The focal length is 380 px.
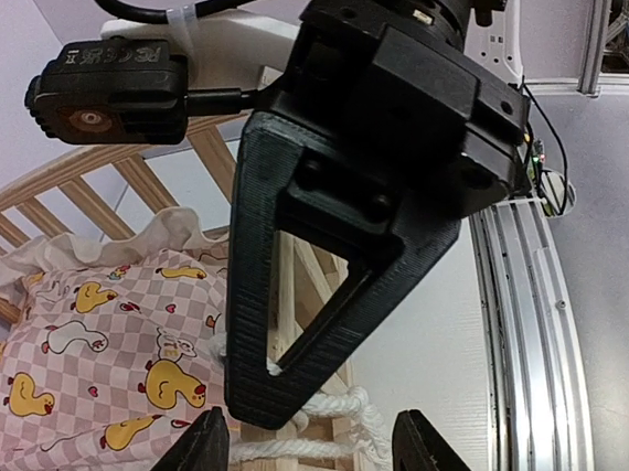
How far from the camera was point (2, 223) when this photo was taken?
0.417 meters

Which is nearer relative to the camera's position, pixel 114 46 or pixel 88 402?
pixel 114 46

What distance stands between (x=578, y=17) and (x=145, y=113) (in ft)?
2.463

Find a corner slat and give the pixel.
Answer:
[289, 299]

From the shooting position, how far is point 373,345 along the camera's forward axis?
43.9cm

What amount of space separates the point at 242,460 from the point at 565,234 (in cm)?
49.6

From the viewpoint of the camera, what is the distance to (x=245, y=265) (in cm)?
9.1

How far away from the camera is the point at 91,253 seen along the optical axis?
0.386 metres

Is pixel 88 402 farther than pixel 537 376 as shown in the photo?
No

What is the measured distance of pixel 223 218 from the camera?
25.37 inches

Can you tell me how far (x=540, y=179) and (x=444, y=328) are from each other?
0.277 meters

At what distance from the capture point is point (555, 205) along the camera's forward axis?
0.466m

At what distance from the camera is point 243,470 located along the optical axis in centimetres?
11.9

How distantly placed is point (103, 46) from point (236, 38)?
0.138ft

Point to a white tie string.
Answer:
(330, 407)

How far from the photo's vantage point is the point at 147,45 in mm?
95

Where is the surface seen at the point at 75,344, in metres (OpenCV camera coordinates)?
(-0.207, 0.094, 0.270)

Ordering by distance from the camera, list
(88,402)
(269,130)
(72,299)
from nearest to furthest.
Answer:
(269,130)
(88,402)
(72,299)

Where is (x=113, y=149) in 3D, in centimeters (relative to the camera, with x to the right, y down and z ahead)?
(-19.6, -8.4, 32.2)
